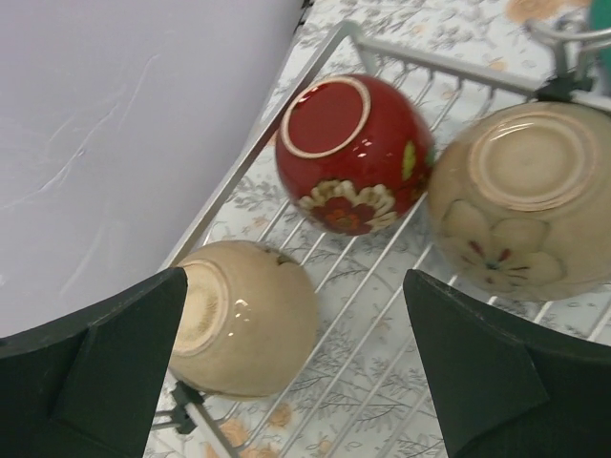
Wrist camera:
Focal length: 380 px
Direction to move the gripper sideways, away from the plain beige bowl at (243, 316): right.
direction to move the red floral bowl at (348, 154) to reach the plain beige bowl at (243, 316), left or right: left
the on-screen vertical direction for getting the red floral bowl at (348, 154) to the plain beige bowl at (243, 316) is down
